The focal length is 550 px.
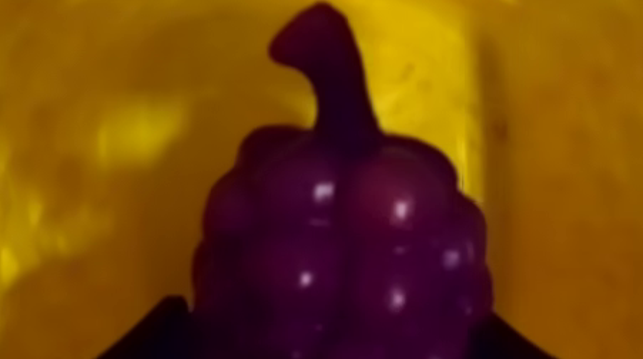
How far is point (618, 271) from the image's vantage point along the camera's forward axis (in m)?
0.136

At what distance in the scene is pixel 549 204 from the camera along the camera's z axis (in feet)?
0.549

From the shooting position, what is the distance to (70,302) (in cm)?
15.5

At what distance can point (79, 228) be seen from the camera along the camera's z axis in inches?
6.45

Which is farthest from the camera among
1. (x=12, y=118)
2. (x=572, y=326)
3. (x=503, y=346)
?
(x=572, y=326)

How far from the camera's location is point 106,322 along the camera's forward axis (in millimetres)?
168

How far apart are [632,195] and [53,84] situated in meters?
0.166

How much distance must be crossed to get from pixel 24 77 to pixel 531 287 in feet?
0.566

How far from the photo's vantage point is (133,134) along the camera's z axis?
0.185 meters

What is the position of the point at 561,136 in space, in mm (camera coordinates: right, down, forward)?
(73, -14, 158)

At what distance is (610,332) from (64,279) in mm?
164

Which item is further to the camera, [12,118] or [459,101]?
[459,101]

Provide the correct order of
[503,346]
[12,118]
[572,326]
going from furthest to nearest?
[572,326], [12,118], [503,346]

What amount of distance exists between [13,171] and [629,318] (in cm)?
17.5

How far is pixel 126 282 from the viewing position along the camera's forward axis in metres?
0.179

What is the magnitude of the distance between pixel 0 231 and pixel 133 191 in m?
0.058

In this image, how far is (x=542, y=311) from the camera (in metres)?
0.171

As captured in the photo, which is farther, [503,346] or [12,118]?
[12,118]

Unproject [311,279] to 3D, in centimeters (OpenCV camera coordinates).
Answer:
(-0.2, 1.8, 10.0)

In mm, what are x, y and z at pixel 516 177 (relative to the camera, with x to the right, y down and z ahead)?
(67, -1, 182)

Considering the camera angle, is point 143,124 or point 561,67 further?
point 143,124

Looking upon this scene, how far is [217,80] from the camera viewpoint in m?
0.186
